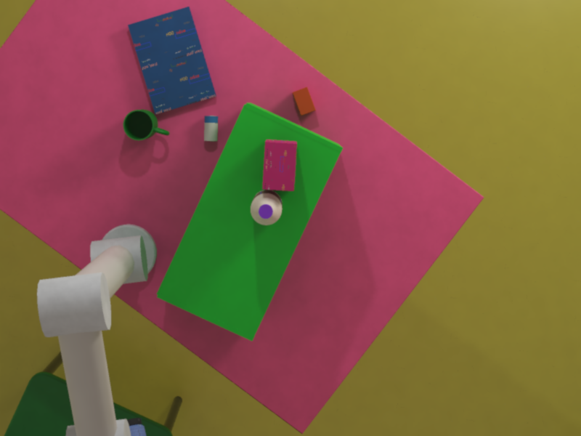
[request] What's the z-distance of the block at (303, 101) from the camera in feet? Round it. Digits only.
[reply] 11
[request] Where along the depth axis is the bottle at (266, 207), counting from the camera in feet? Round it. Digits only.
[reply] 9
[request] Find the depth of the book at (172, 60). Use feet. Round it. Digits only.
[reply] 11
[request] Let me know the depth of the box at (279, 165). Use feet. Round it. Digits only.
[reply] 10
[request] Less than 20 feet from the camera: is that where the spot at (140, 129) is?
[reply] Yes.
